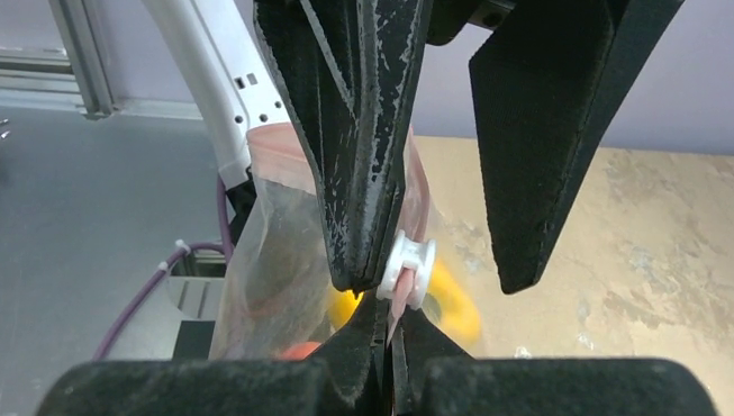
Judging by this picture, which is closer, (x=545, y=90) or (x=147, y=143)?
(x=545, y=90)

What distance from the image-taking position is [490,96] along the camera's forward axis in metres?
0.130

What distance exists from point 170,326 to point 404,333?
39.1cm

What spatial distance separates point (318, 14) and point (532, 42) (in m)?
0.052

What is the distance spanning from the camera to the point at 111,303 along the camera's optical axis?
0.448m

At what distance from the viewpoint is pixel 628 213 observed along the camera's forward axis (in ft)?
1.975

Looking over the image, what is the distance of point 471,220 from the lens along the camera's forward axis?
569mm

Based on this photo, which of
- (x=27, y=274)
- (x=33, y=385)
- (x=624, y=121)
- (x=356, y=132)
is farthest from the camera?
(x=624, y=121)

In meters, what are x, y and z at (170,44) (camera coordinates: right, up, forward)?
(-0.146, 0.122, 0.369)

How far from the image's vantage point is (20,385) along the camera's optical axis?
391 mm

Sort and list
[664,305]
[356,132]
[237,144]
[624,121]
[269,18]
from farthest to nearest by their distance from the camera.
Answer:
[624,121] → [664,305] → [237,144] → [269,18] → [356,132]

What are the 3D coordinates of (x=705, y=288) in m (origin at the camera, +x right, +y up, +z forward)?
(0.380, -0.090, 0.523)

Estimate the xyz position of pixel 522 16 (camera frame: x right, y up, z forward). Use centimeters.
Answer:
(3.9, 4.8, 12.0)

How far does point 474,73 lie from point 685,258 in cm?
54.9

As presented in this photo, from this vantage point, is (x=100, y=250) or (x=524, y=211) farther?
(x=100, y=250)

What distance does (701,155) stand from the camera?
0.713 meters

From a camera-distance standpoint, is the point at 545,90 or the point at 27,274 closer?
the point at 545,90

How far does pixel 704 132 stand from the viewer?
726 millimetres

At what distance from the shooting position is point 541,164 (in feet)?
0.363

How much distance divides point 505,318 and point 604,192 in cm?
26.8

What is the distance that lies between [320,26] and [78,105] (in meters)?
0.658

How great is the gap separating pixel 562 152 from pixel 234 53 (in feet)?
1.023

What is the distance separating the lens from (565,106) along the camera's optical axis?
105mm
